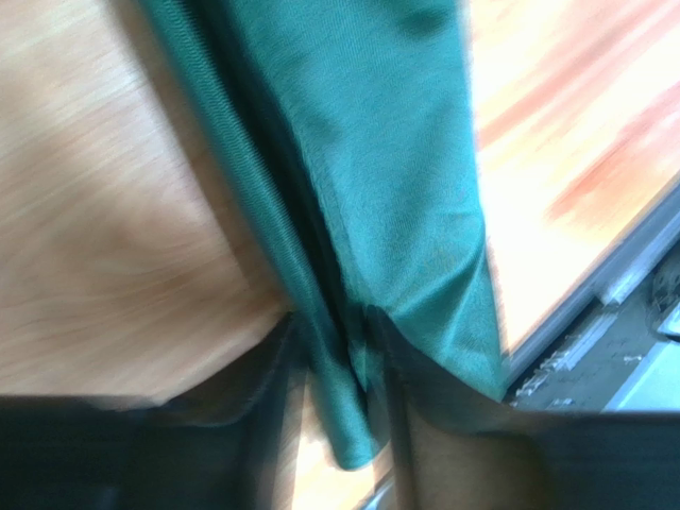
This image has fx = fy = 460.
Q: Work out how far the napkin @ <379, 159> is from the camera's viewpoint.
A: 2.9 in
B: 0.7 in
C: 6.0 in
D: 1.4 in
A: C
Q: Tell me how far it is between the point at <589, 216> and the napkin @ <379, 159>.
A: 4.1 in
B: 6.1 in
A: B
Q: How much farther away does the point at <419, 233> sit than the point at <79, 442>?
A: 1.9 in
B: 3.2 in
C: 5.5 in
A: C
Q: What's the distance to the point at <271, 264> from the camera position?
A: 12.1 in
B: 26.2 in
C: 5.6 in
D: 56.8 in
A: C
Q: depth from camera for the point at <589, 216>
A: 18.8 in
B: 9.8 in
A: B
